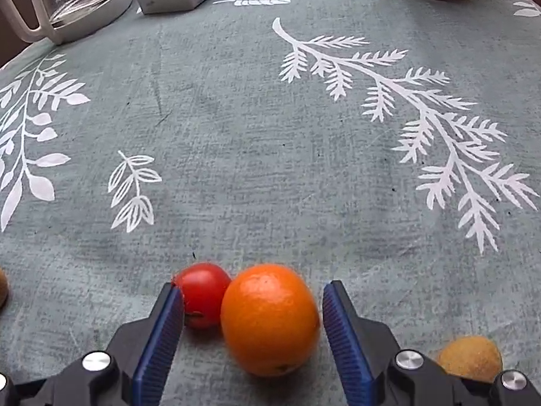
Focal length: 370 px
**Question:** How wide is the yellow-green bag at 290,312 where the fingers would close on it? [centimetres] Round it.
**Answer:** not in view

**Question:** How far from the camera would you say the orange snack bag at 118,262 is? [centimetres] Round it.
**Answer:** can't see any orange snack bag

